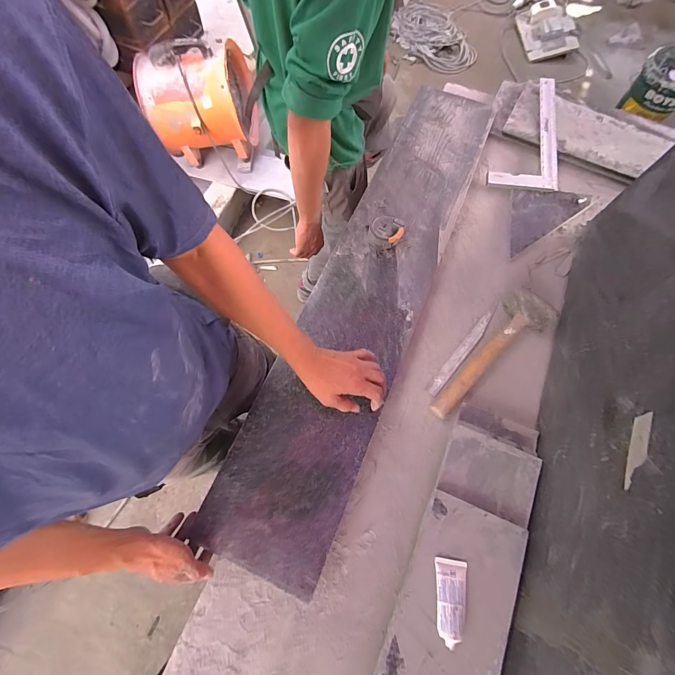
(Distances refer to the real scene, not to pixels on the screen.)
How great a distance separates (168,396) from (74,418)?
0.087 metres

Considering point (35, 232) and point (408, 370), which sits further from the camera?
point (408, 370)

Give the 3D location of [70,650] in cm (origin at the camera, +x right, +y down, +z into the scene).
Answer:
(-90.5, 106.0, 113.3)

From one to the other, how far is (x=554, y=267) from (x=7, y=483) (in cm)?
94.4

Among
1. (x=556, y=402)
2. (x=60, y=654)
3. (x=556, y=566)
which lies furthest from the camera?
(x=60, y=654)

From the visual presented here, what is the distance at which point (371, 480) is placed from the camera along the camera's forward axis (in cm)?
61.3

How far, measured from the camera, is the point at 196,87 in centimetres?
127.0

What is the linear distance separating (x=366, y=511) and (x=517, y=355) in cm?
44.2

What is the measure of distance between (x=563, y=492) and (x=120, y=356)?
59.9cm

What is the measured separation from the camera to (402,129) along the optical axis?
34.74 inches

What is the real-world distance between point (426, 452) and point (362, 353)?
225mm

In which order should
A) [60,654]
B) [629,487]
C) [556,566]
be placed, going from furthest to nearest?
1. [60,654]
2. [556,566]
3. [629,487]

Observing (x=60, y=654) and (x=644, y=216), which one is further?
(x=60, y=654)

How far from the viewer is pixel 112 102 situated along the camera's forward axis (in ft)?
0.506

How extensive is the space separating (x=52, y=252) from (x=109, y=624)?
5.183 ft

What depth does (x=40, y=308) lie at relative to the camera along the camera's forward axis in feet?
0.503

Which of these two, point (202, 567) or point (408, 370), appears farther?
point (408, 370)

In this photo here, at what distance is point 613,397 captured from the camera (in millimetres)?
479

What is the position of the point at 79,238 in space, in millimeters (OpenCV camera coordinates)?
(-123, -47, 159)

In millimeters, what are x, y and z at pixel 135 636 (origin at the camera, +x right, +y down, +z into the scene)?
(-690, 1023, 1144)

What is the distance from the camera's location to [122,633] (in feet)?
3.760

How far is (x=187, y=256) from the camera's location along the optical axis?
0.365 meters

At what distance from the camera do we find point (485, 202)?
0.846 metres
